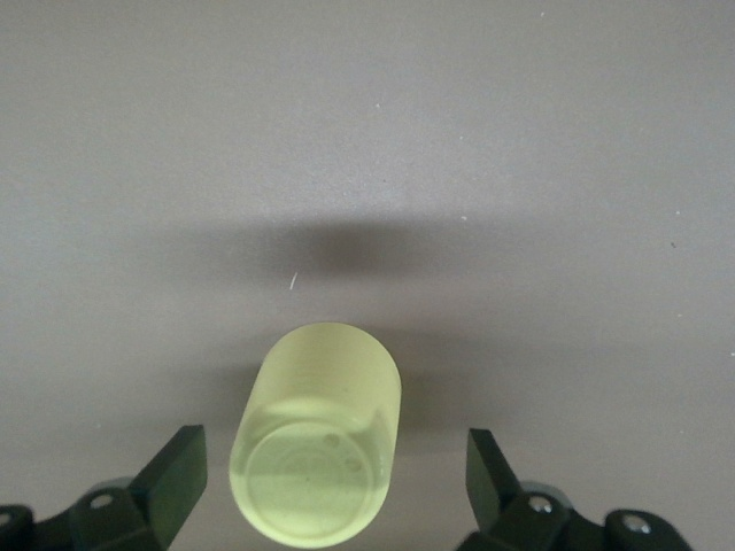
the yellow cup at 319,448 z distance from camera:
14.6 cm
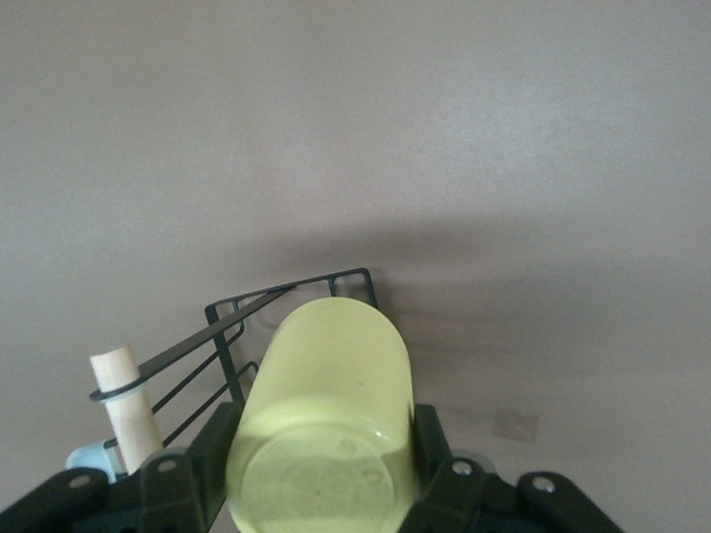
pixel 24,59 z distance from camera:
33.8 cm
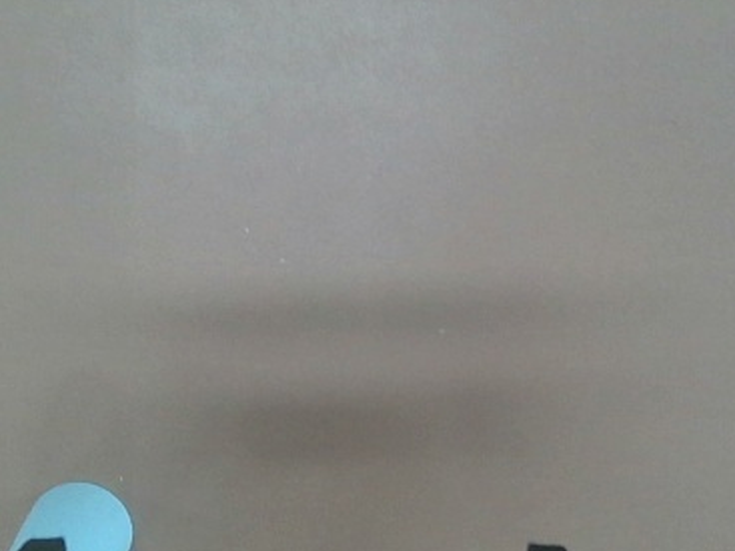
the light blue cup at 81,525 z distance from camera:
51.3 cm
